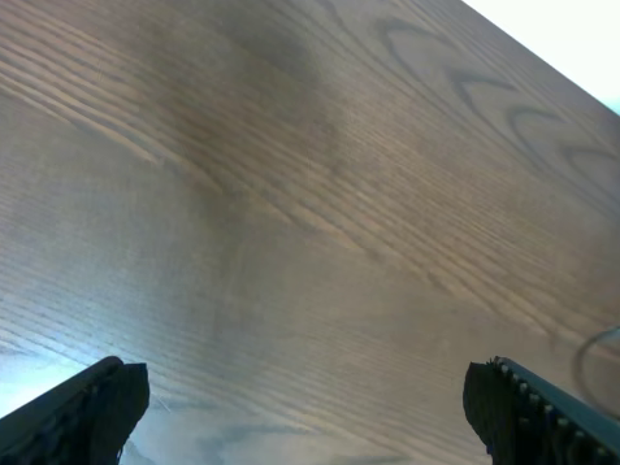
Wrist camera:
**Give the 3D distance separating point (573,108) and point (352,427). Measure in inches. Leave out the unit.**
20.4

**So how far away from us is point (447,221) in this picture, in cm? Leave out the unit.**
48.9

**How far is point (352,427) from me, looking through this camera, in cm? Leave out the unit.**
42.5

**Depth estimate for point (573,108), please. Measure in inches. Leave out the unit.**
23.0

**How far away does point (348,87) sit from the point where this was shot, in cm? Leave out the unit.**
45.6

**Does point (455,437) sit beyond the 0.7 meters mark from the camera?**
nope

